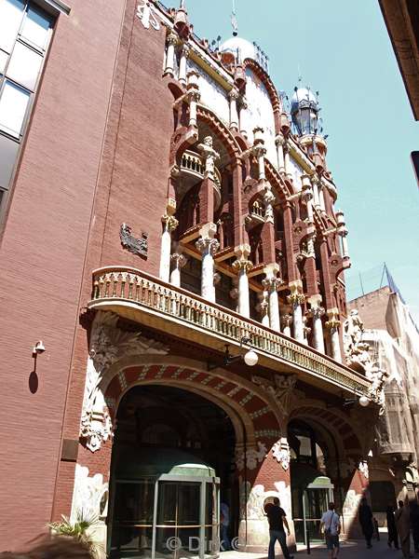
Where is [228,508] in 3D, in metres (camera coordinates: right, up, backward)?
(0.73, -8.69, -16.95)

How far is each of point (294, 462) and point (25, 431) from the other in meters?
13.5

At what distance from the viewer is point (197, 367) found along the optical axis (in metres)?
13.8

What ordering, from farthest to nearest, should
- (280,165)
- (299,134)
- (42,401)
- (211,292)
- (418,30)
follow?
(299,134) → (280,165) → (211,292) → (42,401) → (418,30)

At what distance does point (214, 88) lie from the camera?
73.6 feet

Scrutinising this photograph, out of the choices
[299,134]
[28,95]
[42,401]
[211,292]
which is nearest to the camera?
[42,401]

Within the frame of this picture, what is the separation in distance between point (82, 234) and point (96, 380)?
4102 mm

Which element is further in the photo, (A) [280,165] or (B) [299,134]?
(B) [299,134]

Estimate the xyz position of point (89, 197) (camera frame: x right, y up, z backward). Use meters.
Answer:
(-3.52, 2.42, -13.10)

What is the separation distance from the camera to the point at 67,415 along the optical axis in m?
10.4

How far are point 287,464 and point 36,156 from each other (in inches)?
506

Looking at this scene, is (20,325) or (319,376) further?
(319,376)

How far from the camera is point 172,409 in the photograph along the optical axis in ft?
57.6

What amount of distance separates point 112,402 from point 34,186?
19.8ft

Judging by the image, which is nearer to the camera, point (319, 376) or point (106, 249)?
point (106, 249)

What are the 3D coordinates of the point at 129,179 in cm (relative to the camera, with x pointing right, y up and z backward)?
(-262, 330, -1468)

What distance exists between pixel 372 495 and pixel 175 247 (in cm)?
2408

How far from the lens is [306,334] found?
2347 centimetres

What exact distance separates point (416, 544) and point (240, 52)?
2568cm

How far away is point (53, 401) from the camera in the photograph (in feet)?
33.9

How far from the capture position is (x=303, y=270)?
24.5 meters

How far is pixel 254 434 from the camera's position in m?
16.0

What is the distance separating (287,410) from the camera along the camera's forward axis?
1642 centimetres
